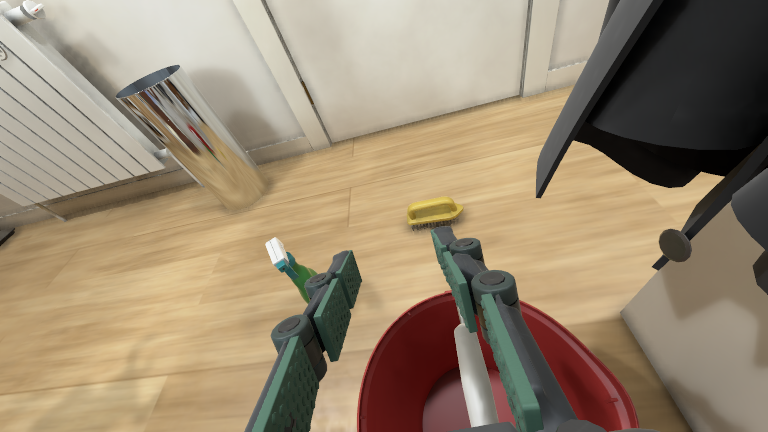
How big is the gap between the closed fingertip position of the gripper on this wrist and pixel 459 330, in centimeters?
10.6

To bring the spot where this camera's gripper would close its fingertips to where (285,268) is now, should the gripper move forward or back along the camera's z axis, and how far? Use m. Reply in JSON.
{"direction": "forward", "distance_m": 0.344}

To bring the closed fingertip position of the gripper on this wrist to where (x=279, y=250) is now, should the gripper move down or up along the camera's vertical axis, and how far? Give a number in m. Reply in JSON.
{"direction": "down", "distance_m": 0.033}

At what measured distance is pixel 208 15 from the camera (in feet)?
2.891

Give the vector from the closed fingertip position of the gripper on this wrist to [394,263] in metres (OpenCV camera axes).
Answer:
(0.022, 0.098, 0.594)

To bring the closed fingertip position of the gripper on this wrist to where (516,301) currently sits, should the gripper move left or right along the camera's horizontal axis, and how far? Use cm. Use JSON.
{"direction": "right", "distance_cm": 4.1}

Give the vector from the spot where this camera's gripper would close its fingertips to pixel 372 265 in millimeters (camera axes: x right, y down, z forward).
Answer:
(-39, 106, 608)

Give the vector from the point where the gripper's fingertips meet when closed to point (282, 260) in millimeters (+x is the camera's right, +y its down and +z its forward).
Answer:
(-194, 50, 345)

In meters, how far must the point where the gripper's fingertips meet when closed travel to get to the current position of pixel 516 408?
0.108

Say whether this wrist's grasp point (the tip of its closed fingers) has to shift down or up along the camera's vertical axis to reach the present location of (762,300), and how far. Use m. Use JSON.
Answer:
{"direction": "down", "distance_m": 0.058}

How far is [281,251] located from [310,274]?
0.119m

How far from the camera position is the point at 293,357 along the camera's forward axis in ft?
0.319

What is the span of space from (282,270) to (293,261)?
66 millimetres

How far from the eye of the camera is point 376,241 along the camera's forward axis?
2.713 ft

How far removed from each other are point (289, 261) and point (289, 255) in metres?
0.013

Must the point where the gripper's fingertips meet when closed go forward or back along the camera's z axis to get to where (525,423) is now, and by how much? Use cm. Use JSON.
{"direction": "back", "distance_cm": 10.8}

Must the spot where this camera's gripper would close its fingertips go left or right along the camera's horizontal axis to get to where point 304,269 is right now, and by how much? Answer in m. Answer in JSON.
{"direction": "left", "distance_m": 0.181}

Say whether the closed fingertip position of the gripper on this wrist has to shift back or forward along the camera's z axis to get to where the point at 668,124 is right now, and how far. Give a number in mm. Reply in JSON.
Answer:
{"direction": "back", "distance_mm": 41}

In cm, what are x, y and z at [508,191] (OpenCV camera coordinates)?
(36.7, -7.2, 82.0)

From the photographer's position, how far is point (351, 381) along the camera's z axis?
1.958 feet
